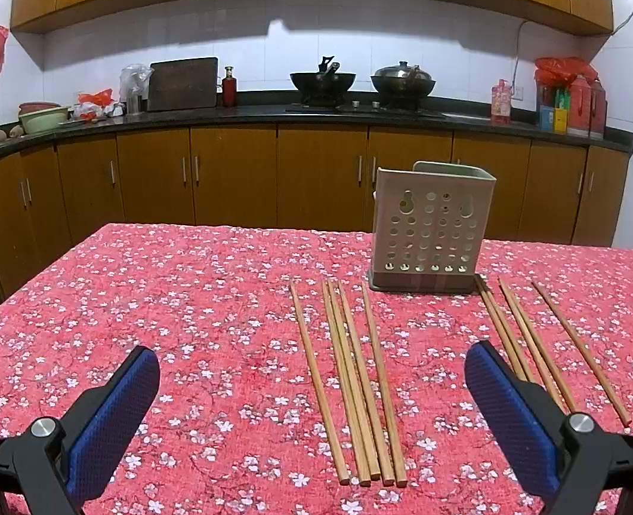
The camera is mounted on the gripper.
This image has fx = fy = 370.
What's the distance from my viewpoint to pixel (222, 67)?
1.84 m
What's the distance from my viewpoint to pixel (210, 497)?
0.19 m
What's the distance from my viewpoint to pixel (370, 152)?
1.49 m
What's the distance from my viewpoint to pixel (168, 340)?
0.33 m
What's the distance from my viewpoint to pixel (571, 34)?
1.66 m
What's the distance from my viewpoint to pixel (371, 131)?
1.45 m
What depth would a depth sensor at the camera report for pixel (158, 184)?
1.53 m
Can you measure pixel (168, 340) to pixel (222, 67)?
1.93 m
